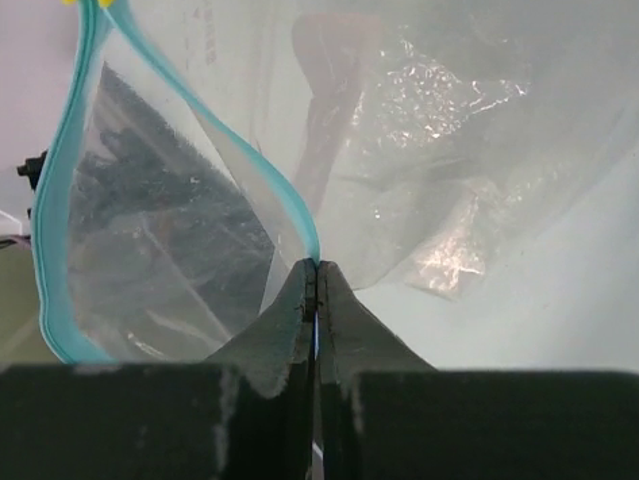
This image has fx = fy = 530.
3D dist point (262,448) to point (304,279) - 7.6 cm
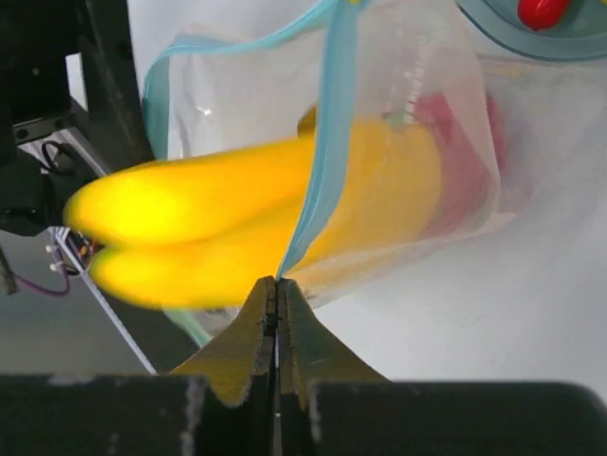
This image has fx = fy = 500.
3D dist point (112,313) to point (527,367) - 45.5 cm
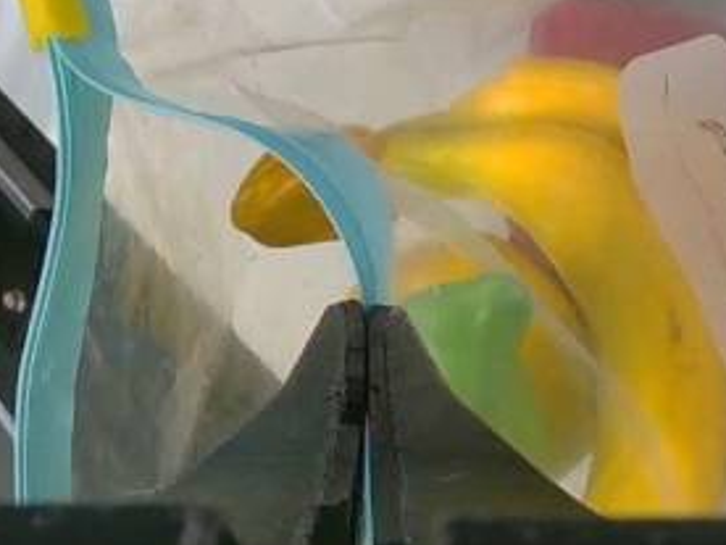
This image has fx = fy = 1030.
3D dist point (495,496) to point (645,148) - 15.5 cm
